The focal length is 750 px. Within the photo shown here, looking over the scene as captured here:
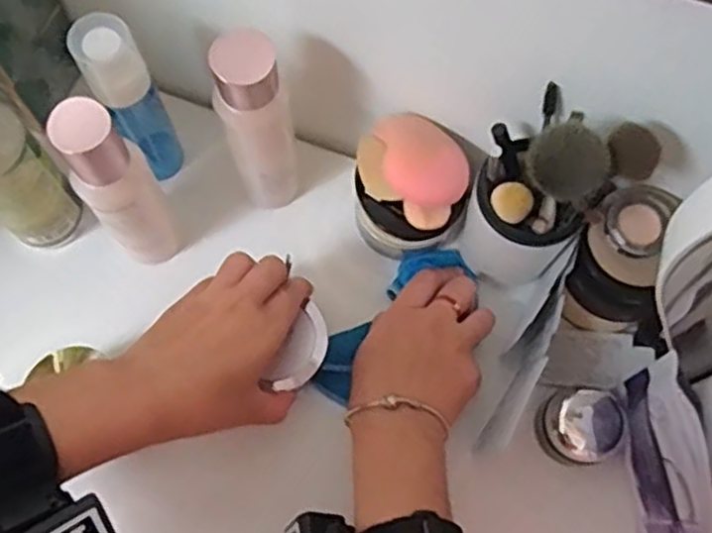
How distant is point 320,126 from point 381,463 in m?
0.233

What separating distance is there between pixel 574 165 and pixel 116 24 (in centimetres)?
27.7

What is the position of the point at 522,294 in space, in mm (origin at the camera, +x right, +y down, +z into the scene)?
(120, 20, 537)

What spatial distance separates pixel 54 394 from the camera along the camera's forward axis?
0.365 meters

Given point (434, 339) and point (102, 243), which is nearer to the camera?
point (434, 339)

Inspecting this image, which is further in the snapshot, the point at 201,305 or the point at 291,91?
the point at 291,91

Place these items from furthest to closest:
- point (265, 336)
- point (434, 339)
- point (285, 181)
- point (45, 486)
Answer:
point (285, 181)
point (434, 339)
point (265, 336)
point (45, 486)

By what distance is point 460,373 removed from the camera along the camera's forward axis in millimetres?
473

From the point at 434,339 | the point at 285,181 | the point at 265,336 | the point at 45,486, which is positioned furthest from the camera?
the point at 285,181

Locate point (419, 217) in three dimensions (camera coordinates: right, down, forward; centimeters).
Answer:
(4.2, -3.2, 48.8)

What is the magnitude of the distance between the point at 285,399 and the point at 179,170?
8.23 inches

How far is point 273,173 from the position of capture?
0.524 meters

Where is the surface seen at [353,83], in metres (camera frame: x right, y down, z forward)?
(-0.002, -0.124, 0.504)

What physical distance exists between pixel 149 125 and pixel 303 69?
0.451 ft

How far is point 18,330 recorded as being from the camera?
1.749 feet

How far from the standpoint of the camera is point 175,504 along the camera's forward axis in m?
0.502

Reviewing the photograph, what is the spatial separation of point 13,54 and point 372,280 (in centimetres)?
29.1

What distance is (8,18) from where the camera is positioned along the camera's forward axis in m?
0.486

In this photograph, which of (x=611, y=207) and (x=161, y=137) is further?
(x=161, y=137)

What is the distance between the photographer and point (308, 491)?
1.680ft

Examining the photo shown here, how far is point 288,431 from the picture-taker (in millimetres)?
520

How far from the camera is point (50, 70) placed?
547mm

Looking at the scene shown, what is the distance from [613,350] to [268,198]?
26.9 centimetres
